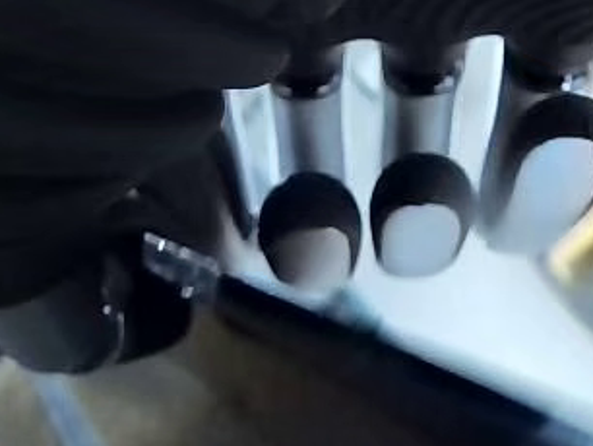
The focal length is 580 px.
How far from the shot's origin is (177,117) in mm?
70

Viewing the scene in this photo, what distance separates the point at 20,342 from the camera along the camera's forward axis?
0.299 ft

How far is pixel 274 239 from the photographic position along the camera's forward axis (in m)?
0.121

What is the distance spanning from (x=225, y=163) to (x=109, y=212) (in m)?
0.035

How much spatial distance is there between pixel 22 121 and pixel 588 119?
0.095 m

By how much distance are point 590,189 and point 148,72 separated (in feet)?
0.314

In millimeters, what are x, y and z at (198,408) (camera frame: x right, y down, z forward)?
(-20, 39, 123)

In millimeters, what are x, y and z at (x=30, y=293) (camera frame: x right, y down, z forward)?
(-37, 10, 84)

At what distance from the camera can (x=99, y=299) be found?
95mm

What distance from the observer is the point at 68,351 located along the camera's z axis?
0.096 metres

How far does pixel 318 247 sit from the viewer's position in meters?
0.123

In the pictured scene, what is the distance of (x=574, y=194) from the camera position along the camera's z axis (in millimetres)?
120

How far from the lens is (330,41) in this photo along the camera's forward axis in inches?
3.91

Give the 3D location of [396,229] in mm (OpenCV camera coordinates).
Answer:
(22, 2, 128)

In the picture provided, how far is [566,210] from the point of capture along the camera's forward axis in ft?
0.408

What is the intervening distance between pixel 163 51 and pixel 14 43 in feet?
0.044

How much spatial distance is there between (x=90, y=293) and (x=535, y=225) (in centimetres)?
9.3
